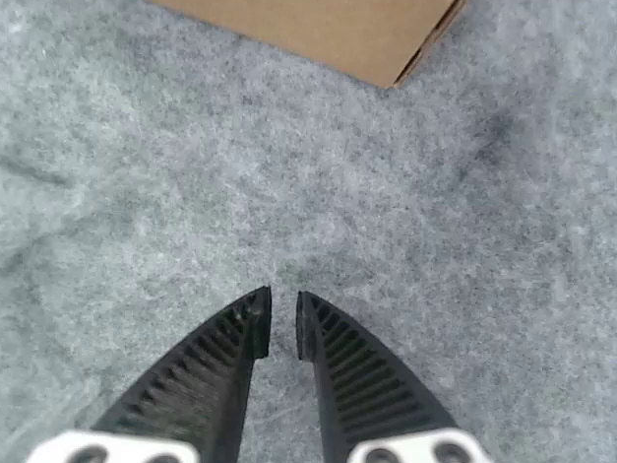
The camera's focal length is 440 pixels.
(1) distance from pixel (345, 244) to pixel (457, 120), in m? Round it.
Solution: 0.06
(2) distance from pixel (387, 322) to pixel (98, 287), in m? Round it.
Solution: 0.09
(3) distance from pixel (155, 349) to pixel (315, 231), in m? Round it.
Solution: 0.06
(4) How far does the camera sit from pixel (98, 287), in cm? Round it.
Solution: 14
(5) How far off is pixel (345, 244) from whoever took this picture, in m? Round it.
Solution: 0.15
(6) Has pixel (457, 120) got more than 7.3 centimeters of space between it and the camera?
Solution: yes
